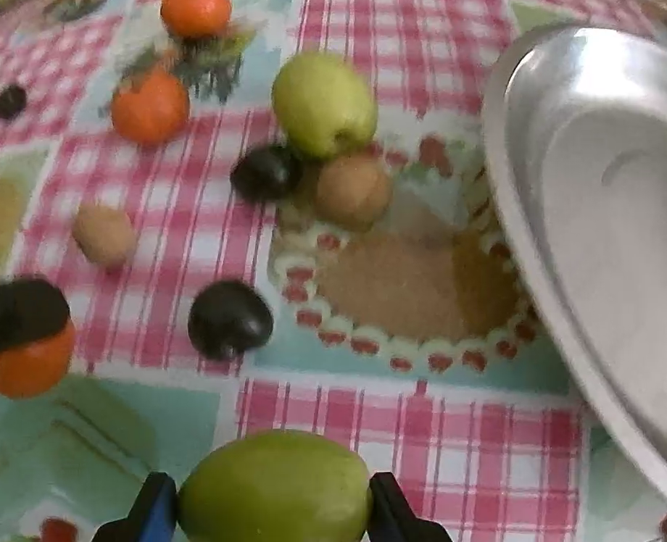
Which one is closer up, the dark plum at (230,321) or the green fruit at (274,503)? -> The green fruit.
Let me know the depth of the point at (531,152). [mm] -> 171 millimetres.
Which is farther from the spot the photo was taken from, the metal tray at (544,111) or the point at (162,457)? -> The metal tray at (544,111).
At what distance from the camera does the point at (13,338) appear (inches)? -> 3.5 inches.
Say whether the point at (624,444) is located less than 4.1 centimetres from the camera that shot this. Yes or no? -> No.
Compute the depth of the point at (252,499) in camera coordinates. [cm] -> 8.9 centimetres.
